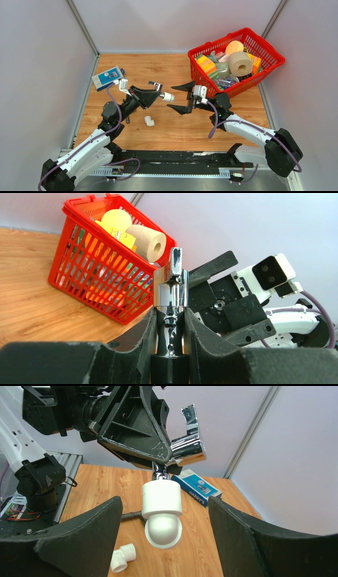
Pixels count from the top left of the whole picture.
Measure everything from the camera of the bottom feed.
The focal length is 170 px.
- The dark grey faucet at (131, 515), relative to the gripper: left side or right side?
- For the dark grey faucet at (131, 515), it's left.
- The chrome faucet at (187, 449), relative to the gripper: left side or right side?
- For the chrome faucet at (187, 449), it's right.
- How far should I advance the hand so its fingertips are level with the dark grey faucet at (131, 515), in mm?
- 158 millimeters along the approach axis.
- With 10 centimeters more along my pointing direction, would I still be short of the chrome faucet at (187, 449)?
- nope
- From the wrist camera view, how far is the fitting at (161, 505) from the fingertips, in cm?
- 0.7 centimeters in a straight line.
